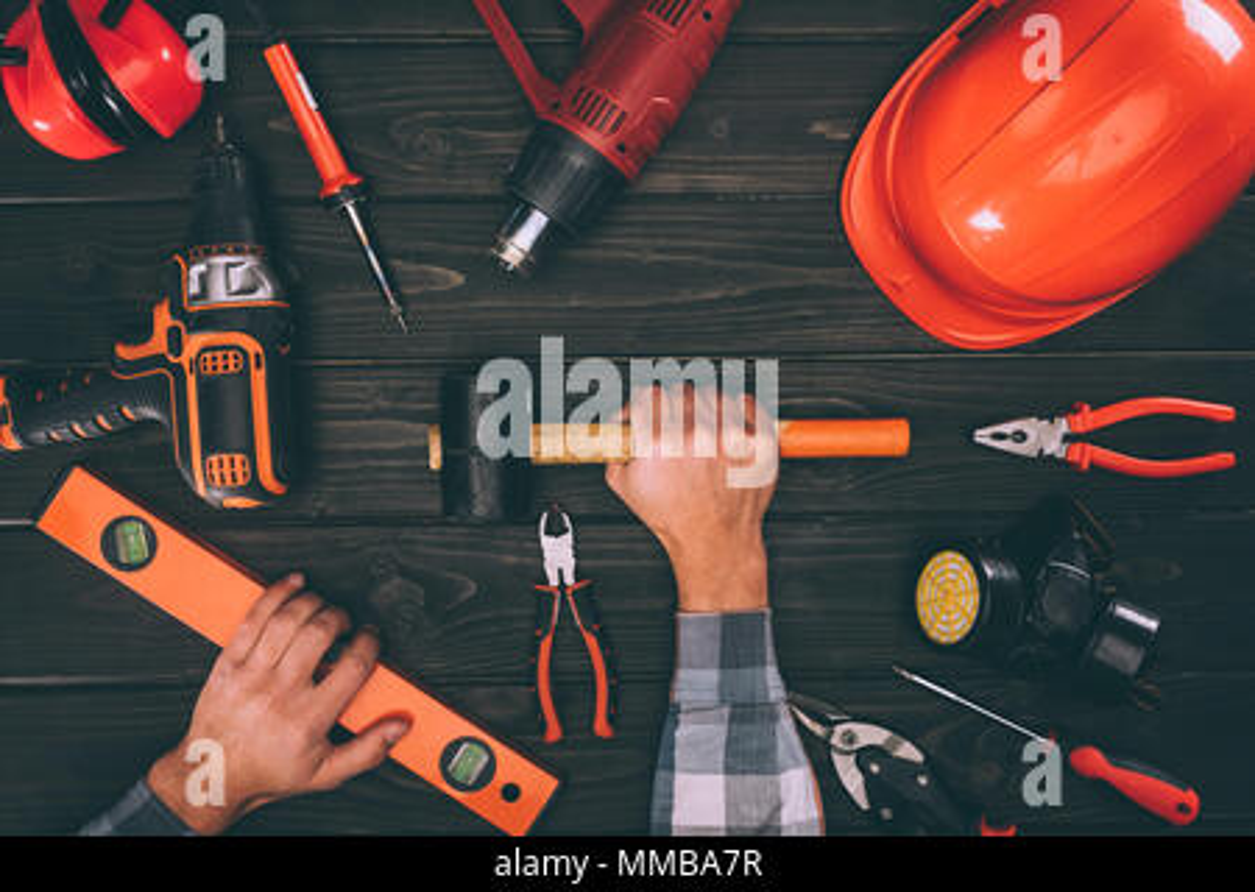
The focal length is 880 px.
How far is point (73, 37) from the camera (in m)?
0.537
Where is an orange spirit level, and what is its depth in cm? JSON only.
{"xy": [232, 597], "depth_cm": 60.7}
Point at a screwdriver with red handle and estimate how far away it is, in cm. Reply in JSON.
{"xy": [1097, 765], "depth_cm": 60.4}
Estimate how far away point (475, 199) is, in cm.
61.4
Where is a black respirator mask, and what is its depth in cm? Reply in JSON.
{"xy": [1041, 603], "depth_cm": 56.6}
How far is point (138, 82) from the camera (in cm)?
55.3
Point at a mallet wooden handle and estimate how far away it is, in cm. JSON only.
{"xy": [623, 441], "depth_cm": 56.7}
